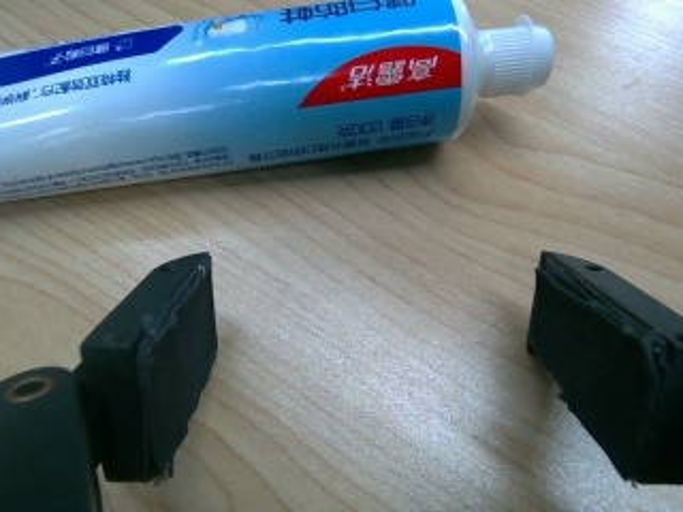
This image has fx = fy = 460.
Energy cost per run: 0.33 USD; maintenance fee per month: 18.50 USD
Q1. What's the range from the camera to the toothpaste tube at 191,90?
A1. 10.4 centimetres

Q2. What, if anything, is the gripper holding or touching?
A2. The gripper does not appear to be holding anything.

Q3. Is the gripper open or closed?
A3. The gripper is open.

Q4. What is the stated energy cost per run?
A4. The energy cost per run is 0.33 USD.

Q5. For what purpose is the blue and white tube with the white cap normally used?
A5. Cleaning teeth

